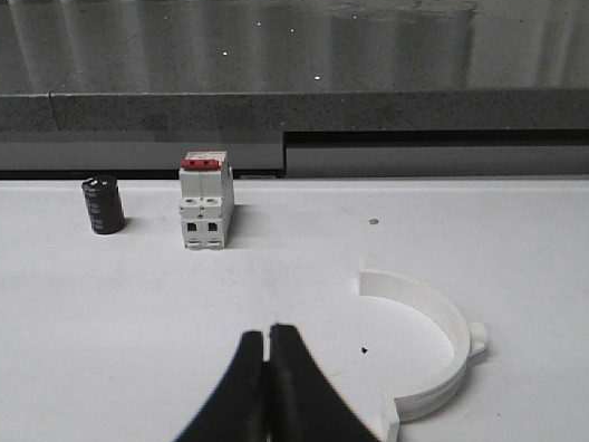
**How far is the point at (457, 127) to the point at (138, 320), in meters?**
0.340

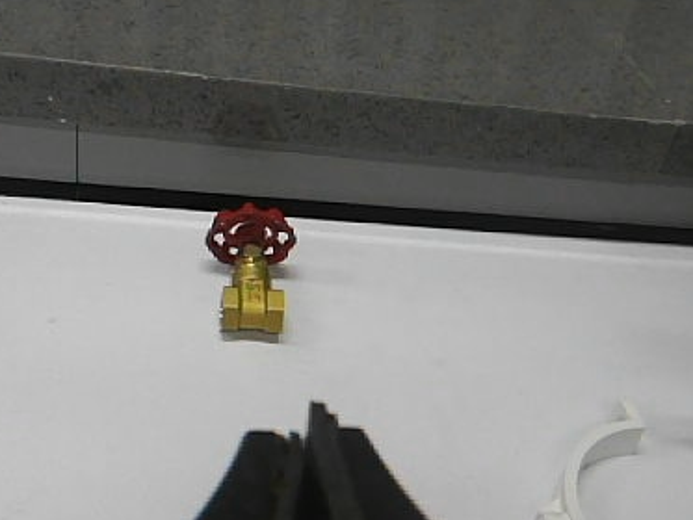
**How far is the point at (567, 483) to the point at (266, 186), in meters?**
0.273

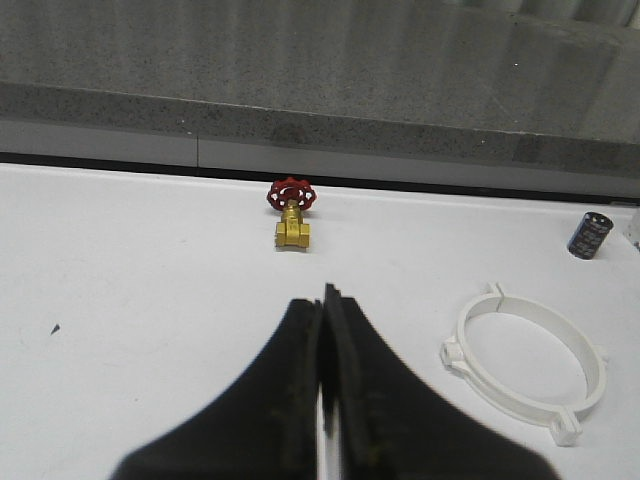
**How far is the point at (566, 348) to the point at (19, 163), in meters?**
0.603

